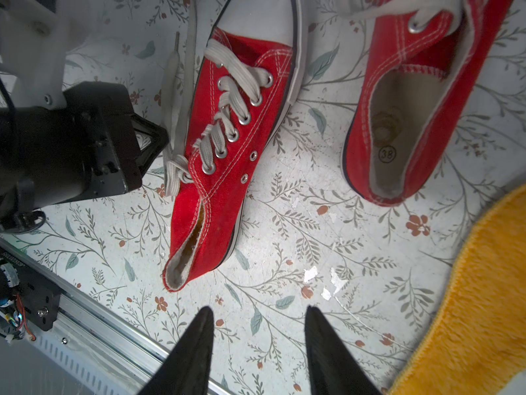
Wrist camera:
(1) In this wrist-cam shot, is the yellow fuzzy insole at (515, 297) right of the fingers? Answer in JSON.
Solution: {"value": true}
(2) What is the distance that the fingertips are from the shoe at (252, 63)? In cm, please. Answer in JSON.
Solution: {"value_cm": 16.0}
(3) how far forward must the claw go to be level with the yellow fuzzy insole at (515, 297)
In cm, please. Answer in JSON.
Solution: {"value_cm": 5.5}
